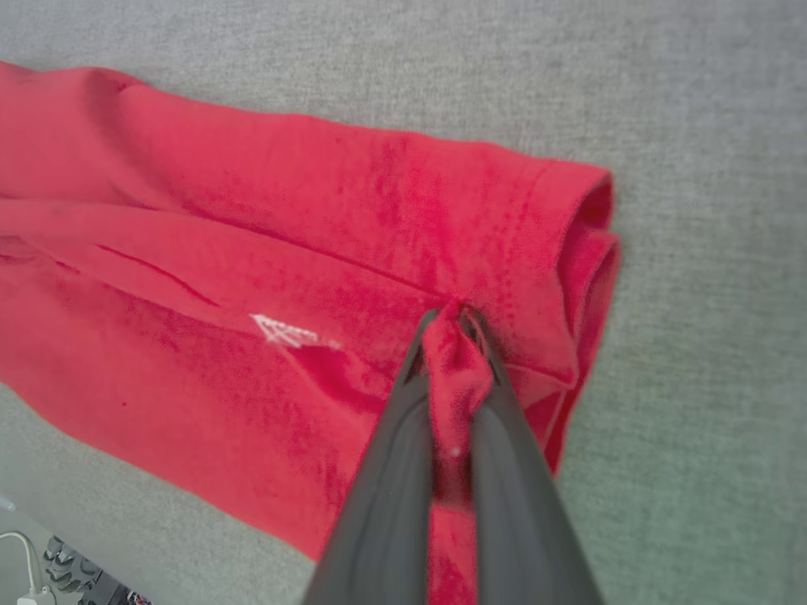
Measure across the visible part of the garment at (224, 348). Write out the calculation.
True span: about 13.2 cm
Edges: (193, 493), (276, 114)
Apparent span = sqrt((276 - 193)^2 + (493 - 114)^2) = 388 px
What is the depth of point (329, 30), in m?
0.128
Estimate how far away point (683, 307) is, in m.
0.092
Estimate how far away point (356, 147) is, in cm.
11.6
